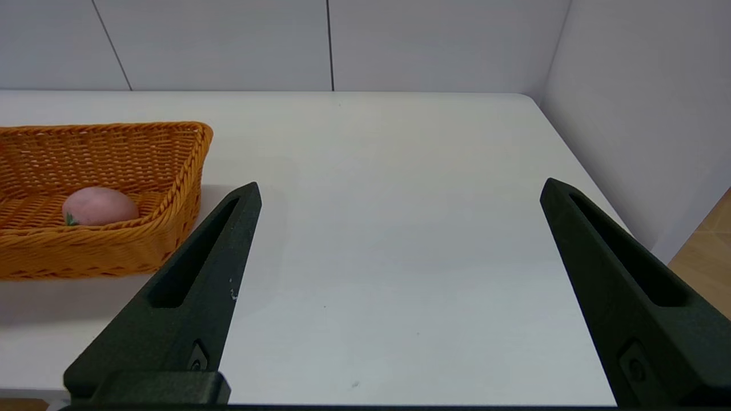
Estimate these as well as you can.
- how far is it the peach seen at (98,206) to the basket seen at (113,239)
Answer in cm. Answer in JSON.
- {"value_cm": 9.6}
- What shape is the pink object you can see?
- It is rounded, roughly like an egg.
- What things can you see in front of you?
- I can see a woven basket holding a pink, fruit-like object, on a white table with pale panels around it, as well as my two dark gripper fingers.
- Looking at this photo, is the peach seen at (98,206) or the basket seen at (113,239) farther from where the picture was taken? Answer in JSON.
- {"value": "peach"}
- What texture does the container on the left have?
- It has a woven, wicker-like texture.
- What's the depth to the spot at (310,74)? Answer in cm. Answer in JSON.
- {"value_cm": 65.6}
